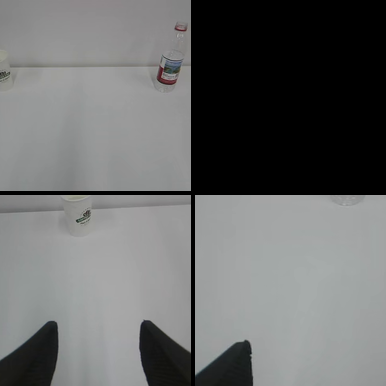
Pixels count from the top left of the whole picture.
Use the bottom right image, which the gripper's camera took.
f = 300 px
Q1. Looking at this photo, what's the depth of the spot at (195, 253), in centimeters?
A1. About 49.7 cm

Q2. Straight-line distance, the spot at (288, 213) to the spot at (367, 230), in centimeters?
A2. About 14.2 cm

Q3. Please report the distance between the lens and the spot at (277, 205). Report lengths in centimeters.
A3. About 54.5 cm

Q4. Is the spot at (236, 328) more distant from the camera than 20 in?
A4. Nope

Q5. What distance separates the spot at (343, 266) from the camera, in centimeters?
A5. About 43.5 cm

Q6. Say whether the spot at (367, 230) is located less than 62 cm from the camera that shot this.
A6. Yep

